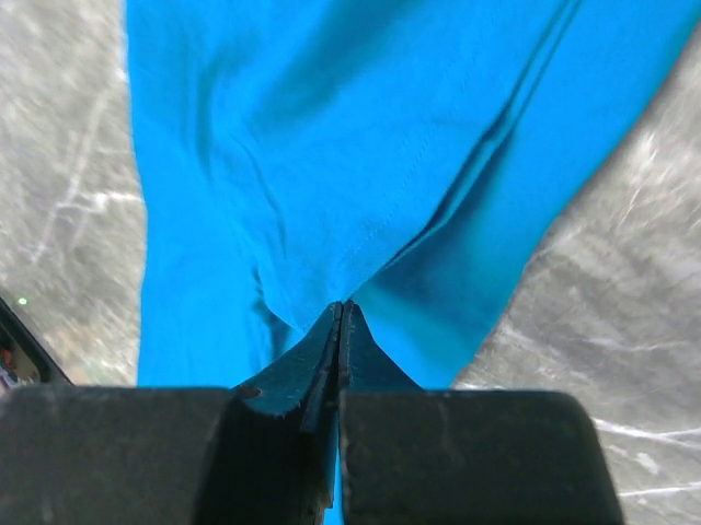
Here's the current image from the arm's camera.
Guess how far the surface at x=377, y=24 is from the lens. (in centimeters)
Close to 14.1 centimeters.
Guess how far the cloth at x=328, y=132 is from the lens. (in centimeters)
Close to 16.8 centimeters.
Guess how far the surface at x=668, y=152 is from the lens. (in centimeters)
Close to 12.3 centimeters.
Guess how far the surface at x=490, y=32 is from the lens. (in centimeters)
Close to 12.8 centimeters.
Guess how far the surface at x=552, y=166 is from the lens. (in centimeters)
Close to 13.4 centimeters.
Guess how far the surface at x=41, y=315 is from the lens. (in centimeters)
Close to 43.2 centimeters.
